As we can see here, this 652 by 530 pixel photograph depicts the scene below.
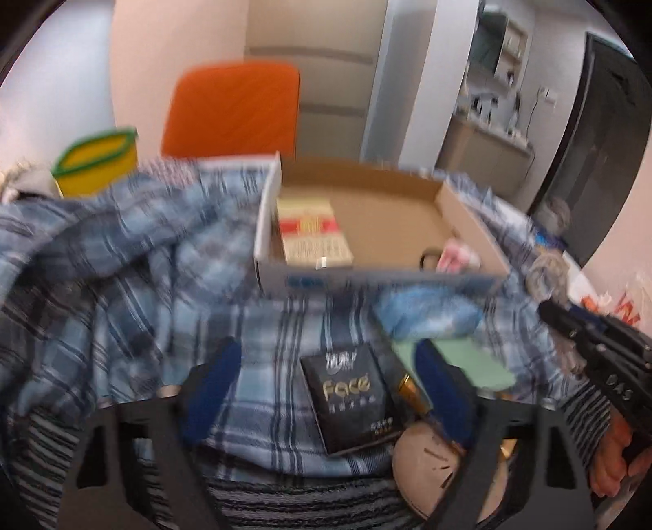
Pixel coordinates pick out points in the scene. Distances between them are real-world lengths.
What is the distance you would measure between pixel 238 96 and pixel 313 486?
0.661 metres

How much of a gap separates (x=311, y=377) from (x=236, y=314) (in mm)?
68

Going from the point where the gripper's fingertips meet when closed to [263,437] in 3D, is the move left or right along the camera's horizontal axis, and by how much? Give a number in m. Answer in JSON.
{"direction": "left", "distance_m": 0.033}

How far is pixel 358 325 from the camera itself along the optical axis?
0.187 m

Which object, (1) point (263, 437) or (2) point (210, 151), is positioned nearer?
(1) point (263, 437)

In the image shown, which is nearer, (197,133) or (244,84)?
(244,84)

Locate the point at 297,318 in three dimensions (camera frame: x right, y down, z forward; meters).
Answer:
(-0.020, 0.033, 0.177)

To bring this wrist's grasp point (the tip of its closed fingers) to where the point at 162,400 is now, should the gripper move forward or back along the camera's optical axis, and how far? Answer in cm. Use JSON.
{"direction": "back", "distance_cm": 7.1}

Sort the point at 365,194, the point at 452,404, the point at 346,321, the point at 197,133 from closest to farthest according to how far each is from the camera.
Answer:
1. the point at 452,404
2. the point at 346,321
3. the point at 365,194
4. the point at 197,133

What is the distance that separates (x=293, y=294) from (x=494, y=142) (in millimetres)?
1586

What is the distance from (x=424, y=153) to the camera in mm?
1151

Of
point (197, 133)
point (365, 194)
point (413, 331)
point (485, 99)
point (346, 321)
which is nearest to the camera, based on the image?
point (413, 331)

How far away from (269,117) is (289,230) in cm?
41.2

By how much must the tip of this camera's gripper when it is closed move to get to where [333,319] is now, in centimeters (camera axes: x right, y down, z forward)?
(0.6, 0.0, 5.2)

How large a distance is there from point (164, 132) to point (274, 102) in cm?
32.1

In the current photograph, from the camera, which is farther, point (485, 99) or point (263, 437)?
point (485, 99)

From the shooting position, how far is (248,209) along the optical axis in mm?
278

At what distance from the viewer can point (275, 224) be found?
23.7 centimetres

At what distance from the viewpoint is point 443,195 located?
0.323m

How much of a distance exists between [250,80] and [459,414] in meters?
0.645

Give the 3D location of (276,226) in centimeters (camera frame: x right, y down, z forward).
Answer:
(-4.6, -4.3, 23.4)

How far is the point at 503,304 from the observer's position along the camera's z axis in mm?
213

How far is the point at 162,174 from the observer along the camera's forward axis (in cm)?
27.3

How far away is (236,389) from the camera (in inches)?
5.60

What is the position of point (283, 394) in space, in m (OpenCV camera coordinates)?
(-0.026, 0.077, 0.143)

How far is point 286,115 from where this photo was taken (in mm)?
468

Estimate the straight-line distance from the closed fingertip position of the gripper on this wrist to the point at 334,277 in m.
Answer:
0.060
